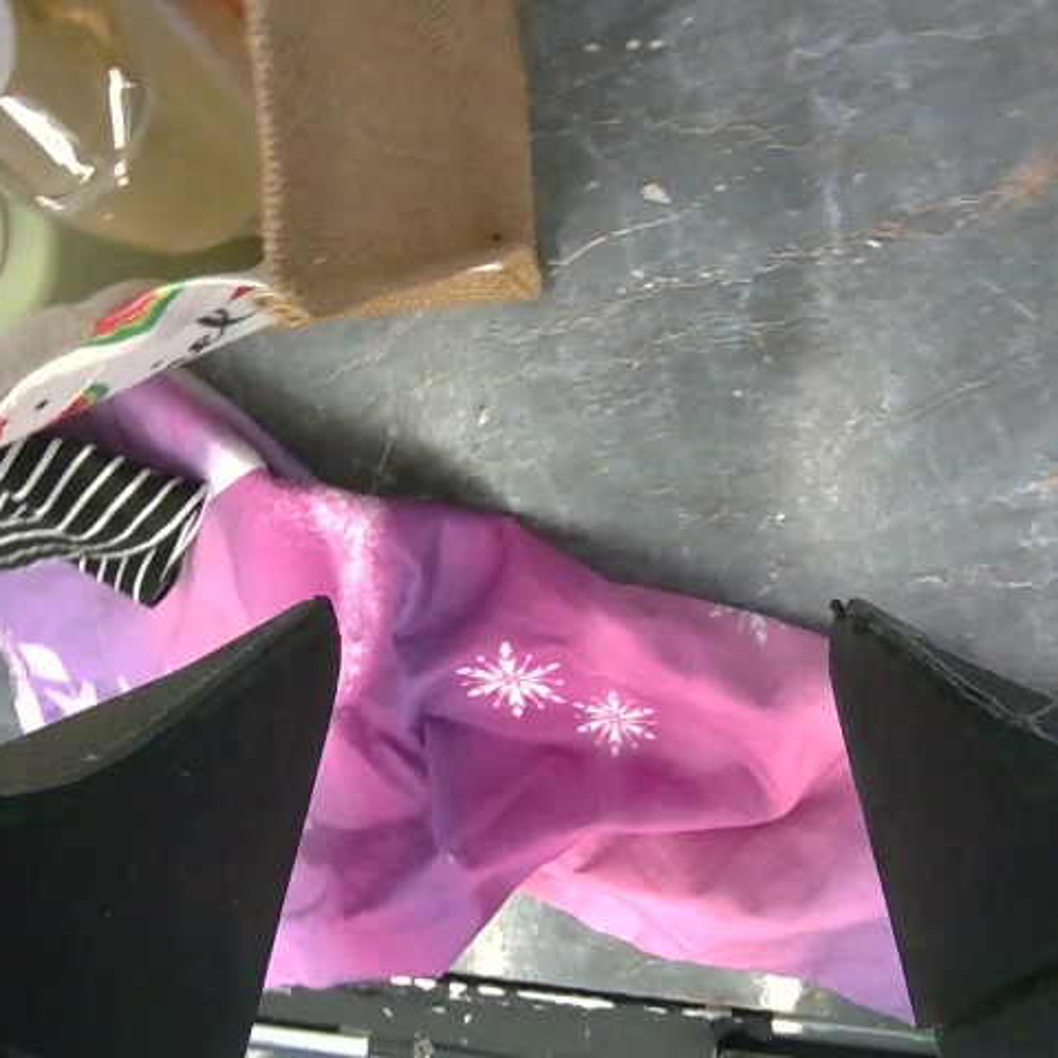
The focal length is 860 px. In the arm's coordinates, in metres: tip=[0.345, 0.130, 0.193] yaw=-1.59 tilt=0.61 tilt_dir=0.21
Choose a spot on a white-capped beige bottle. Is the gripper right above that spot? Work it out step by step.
White-capped beige bottle: at (93, 111)
Where the gripper would land: (659, 434)
Offset right in the image ≈ -0.097 m
Offset up in the image ≈ 0.089 m
Image right, in the arm's axes = (cos(yaw), sin(yaw)) = (cos(-1.59), sin(-1.59)) = (-0.019, -1.000)
Image up, in the arm's axes = (-sin(yaw), cos(yaw)) = (1.000, -0.019)
Move = offset right * image right + offset up * image up = -0.097 * (-0.019, -1.000) + 0.089 * (1.000, -0.019) = (0.091, 0.095) m
New position = tip + move = (0.345, 0.130) + (0.091, 0.095) = (0.436, 0.225) m
Distance to move = sqrt(0.091^2 + 0.095^2) = 0.132 m
Lined up (within 0.02 m)? 0.132 >= 0.02, so no
